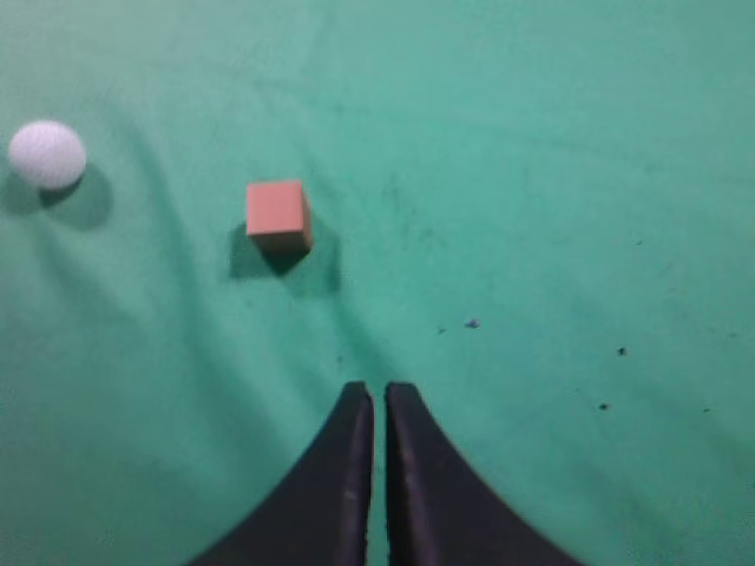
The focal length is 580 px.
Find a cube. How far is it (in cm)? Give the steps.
Location: (278, 221)
Edges: (280, 182), (280, 252)
Apparent span = 252 - 182 = 70 px
Real span ≈ 4.0 cm
Depth = focal length × real span / apparent span = 580 × 4.0 / 70 = 33.1 cm
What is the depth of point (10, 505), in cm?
29.4
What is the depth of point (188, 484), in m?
0.291
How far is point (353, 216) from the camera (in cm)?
34.4
